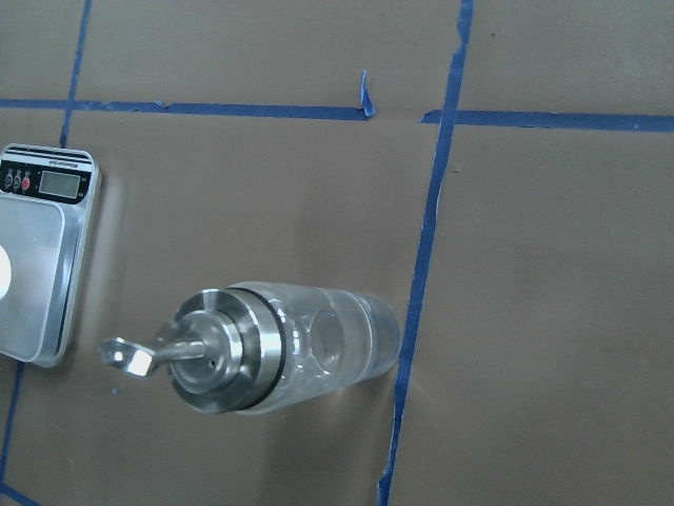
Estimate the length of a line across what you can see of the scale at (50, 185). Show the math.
Real size ≈ 21.0 cm
Edge pixels: (50, 148), (50, 366)
Size in the image = 366 - 148 = 218 px
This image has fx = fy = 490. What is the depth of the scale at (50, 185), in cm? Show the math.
Distance from the camera = focal length * real size / size in the image = 490 * 21.0 / 218 = 47.2 cm
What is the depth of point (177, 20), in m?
0.452
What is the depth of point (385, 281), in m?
0.347
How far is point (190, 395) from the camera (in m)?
0.201
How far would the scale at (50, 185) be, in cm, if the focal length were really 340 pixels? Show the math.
Distance from the camera = focal length * real size / size in the image = 340 * 21.0 / 218 = 32.8 cm
